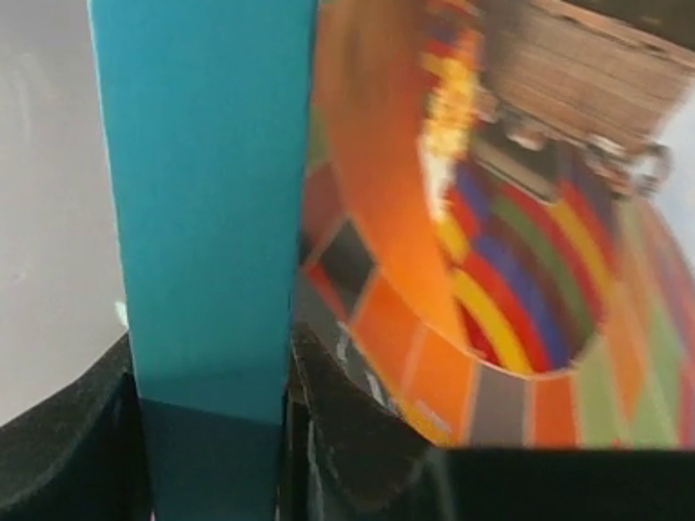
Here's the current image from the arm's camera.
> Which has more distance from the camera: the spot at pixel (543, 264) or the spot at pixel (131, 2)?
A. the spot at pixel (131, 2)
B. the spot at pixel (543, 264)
B. the spot at pixel (543, 264)
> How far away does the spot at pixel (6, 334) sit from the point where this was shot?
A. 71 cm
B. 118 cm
A. 71 cm
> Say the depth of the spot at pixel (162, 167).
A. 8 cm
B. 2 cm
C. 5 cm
A. 8 cm
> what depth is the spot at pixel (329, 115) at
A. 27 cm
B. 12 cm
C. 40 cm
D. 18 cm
C. 40 cm
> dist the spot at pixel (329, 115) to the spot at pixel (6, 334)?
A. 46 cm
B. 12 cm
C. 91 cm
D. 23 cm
A. 46 cm
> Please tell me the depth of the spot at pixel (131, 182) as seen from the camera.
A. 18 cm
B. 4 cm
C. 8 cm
C. 8 cm
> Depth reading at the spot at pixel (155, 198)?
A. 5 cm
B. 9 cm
B. 9 cm
